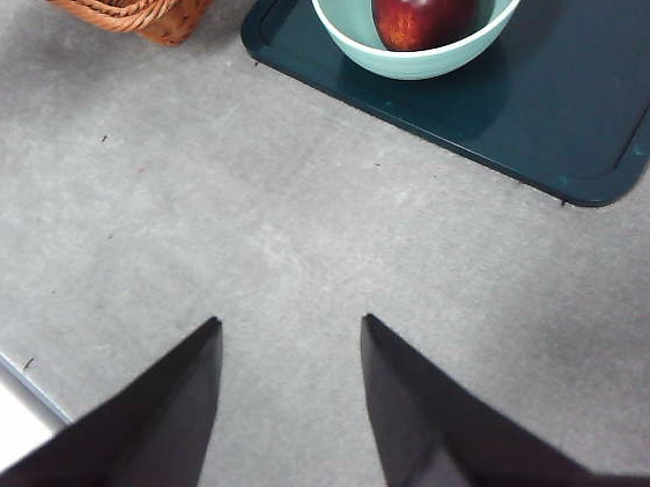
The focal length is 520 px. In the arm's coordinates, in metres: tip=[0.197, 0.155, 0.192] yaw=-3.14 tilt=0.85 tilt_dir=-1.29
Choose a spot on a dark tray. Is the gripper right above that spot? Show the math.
Dark tray: at (548, 110)
Where the gripper would land: (382, 400)
Offset right in the picture ≈ 0.106 m
Offset up in the picture ≈ 0.155 m
Picture right, in the arm's axes = (cos(yaw), sin(yaw)) = (cos(-3.14), sin(-3.14)) = (-1.000, -0.002)
Picture up, in the arm's axes = (-sin(yaw), cos(yaw)) = (0.002, -1.000)
Move = offset right · picture right + offset up · picture up = 0.106 · (-1.000, -0.002) + 0.155 · (0.002, -1.000) = (-0.106, -0.155) m
Goal = tip + move = (0.197, 0.155) + (-0.106, -0.155) = (0.091, 0.000) m
Distance to move = √((-0.106)² + (-0.155)²) = 0.188 m
Lined up (within 0.02 m)? 0.188 ≥ 0.02, so no
